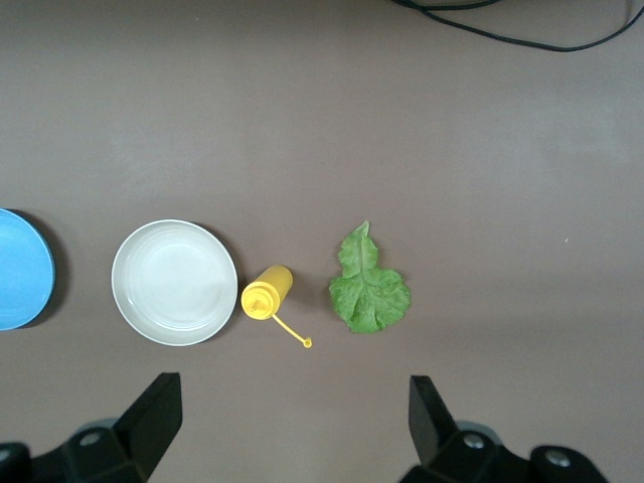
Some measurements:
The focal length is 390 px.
Right or left: which way to slide the gripper toward the lettuce leaf?
Answer: Right.
Give me the side offset to the bottle, measured from the fingertips. In centimeters, please.
Answer: Left: 5.4 centimeters.
What's the remaining forward stroke to the bottle in centimeters?
Answer: About 29.5 centimeters.
how much further does the gripper need to advance to be level with the lettuce leaf
In centimeters, please.
Answer: About 42.0 centimeters.
